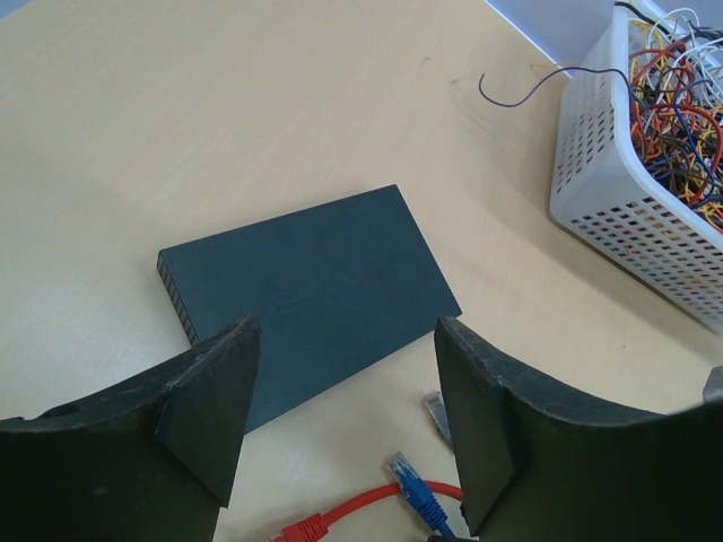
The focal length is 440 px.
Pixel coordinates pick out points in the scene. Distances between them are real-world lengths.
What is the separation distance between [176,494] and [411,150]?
0.315 m

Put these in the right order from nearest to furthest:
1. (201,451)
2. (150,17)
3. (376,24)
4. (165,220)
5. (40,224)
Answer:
(201,451) < (40,224) < (165,220) < (150,17) < (376,24)

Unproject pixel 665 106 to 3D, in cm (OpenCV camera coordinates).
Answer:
(23.1, -13.1, 33.5)

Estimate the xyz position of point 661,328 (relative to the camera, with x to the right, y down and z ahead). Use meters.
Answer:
(0.293, 0.050, 0.432)

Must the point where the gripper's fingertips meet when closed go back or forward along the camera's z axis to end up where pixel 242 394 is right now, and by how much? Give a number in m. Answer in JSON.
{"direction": "back", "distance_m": 0.020}

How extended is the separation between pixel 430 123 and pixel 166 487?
1.163 ft

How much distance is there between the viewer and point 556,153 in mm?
437

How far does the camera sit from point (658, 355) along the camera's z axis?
1.361 feet

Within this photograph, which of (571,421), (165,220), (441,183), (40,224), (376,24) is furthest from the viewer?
(376,24)

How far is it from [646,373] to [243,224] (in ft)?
1.226

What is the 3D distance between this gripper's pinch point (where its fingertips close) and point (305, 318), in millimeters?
92

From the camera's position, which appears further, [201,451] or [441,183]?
[441,183]

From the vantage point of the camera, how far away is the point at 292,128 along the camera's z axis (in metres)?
0.308

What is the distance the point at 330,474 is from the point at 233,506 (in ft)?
0.172

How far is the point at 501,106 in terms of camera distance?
0.435m

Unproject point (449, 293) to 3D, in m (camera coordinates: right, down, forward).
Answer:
(0.055, 0.010, 0.289)

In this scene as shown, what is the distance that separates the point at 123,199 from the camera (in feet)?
0.787

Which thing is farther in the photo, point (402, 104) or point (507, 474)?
point (402, 104)

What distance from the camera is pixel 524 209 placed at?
1.301ft

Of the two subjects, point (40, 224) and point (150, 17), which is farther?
point (150, 17)

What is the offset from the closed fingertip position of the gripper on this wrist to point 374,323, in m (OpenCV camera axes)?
(0.012, 0.010, 0.107)

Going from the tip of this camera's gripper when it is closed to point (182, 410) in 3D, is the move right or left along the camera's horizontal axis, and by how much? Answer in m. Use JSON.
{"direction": "left", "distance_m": 0.031}

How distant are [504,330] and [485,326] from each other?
0.062ft

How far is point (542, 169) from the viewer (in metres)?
0.431

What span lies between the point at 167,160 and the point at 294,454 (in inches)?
7.19

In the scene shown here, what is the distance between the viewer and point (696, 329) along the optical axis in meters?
0.462

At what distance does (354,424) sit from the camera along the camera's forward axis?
25.6cm
